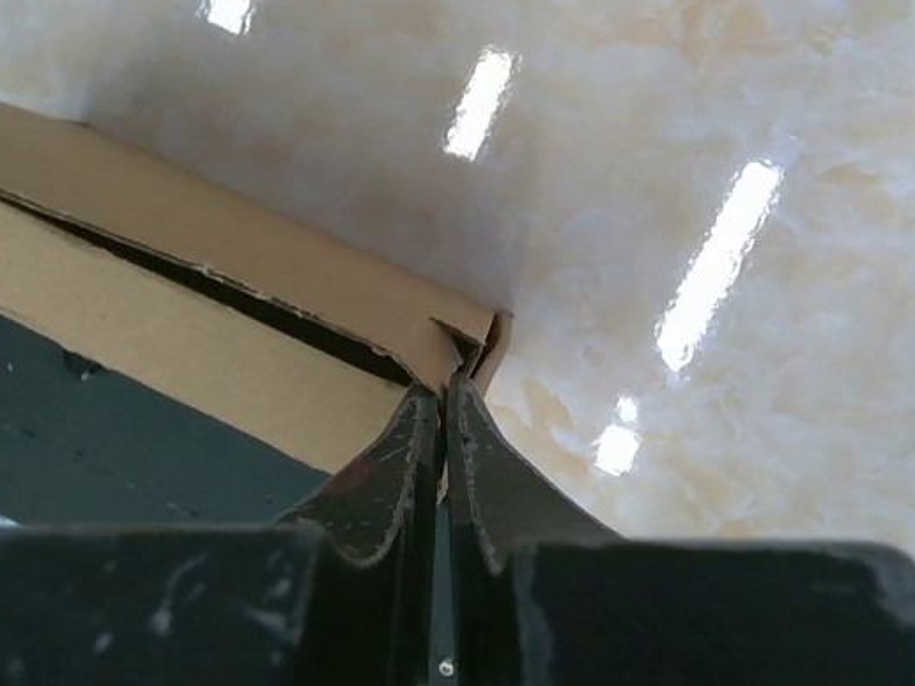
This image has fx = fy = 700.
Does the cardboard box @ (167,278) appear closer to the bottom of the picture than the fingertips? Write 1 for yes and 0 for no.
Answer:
0.
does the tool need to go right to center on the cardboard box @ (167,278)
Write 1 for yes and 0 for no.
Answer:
0
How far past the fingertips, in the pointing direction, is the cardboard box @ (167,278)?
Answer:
Something like 2.9 centimetres.
